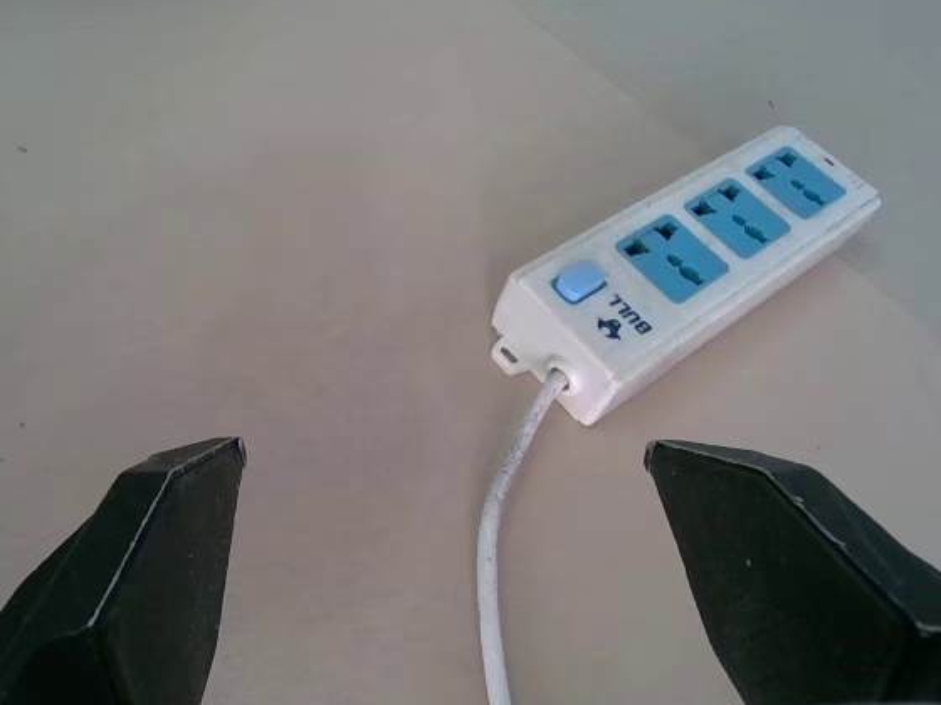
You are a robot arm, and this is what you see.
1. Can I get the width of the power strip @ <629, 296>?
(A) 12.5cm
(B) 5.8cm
(B)
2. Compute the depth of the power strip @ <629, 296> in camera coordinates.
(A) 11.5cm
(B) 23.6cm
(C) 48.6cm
(B)
